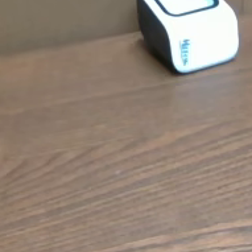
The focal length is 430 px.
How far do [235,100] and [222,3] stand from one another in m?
0.133

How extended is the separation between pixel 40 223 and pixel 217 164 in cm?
15.6

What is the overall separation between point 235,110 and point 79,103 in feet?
0.540

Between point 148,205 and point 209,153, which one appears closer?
point 148,205

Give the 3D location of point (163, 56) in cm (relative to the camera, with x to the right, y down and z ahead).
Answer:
(4.5, -8.7, 53.2)

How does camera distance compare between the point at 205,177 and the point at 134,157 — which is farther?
the point at 134,157

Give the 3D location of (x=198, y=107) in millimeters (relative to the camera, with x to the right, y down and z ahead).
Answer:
(74, -20, 450)

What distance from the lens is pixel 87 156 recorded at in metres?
0.397

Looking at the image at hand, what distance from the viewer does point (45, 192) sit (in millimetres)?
363

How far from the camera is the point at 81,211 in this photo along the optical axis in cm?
34.1

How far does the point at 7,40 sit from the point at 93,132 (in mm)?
265

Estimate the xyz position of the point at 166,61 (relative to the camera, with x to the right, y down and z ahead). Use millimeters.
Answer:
(48, -78, 518)

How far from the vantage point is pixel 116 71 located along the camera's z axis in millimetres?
530

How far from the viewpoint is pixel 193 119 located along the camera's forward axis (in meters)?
0.432

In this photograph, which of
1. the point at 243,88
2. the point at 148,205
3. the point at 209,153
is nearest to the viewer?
the point at 148,205

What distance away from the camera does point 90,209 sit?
342 mm

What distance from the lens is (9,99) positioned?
19.51 inches

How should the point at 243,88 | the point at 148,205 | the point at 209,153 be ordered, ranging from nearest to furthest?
1. the point at 148,205
2. the point at 209,153
3. the point at 243,88

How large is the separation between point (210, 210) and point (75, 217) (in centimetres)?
10.2

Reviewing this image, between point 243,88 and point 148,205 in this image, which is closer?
point 148,205

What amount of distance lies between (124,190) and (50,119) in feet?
0.454

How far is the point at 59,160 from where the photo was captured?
39.5cm

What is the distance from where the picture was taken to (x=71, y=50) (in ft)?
1.951
